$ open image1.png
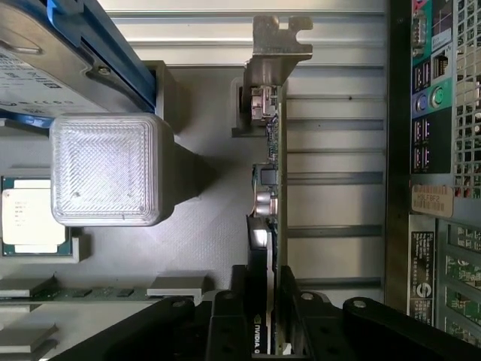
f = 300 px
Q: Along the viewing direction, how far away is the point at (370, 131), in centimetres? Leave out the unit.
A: 21.8
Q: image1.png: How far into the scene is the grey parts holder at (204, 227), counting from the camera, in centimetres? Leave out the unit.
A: 21.2
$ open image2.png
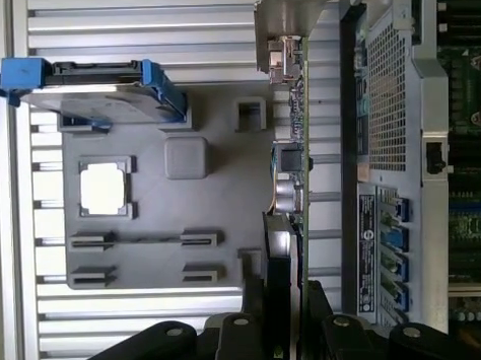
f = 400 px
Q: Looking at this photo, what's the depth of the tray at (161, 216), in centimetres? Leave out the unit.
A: 41.3
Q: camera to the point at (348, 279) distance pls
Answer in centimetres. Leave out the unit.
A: 40.1
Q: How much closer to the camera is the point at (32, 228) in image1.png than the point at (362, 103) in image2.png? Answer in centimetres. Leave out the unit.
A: 17.3
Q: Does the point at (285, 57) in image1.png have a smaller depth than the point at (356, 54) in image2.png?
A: yes
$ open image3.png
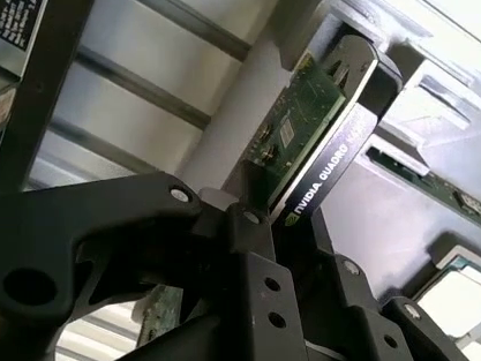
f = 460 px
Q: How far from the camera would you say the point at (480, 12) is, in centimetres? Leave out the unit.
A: 20.2
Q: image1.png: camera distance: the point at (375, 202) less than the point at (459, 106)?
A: no
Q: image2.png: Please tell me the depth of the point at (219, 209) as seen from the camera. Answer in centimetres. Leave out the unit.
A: 41.2
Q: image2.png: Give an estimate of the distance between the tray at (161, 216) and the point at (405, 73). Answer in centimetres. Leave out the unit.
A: 26.6
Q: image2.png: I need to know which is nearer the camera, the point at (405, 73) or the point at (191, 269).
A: point at (405, 73)
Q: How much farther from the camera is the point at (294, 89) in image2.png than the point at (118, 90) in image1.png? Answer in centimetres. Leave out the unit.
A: 2.5
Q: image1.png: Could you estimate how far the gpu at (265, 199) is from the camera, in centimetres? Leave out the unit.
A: 14.4
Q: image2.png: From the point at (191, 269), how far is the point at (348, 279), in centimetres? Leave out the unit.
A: 15.7
